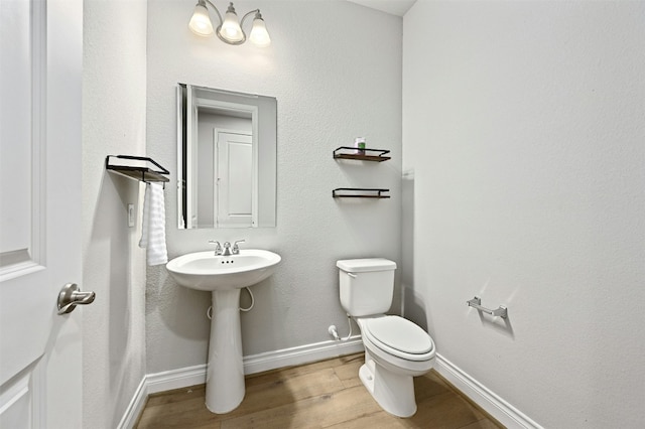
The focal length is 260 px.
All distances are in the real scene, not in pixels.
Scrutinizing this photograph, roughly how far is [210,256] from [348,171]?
1.12 meters

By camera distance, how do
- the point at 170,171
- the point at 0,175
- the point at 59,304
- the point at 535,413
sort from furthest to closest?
1. the point at 170,171
2. the point at 535,413
3. the point at 59,304
4. the point at 0,175

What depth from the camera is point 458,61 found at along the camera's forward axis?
159 centimetres

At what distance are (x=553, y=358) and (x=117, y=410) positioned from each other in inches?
76.5

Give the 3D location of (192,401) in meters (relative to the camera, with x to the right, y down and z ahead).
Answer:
(-0.75, 1.08, 1.49)

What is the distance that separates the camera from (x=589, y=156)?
1.01 metres

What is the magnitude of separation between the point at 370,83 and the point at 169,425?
2.50m

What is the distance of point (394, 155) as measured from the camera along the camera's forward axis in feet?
6.84

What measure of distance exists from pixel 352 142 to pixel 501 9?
1.07m

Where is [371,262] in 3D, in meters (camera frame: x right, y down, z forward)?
(0.35, 0.34, 1.83)

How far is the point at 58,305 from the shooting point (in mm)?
552

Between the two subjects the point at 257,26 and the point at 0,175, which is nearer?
the point at 0,175

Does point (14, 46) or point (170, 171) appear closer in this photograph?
point (14, 46)

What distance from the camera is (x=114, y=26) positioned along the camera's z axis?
110 cm

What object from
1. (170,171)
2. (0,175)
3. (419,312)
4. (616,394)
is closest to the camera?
(0,175)

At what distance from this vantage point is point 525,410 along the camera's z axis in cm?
122

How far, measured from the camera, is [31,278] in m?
0.48

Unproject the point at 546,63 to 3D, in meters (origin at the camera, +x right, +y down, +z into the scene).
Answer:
(1.00, -0.67, 1.15)

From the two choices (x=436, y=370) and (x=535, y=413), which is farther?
(x=436, y=370)

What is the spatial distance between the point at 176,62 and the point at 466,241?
2.06 metres

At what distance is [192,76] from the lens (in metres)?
1.60

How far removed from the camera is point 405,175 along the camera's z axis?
2.07 metres

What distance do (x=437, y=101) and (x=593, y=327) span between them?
4.75ft
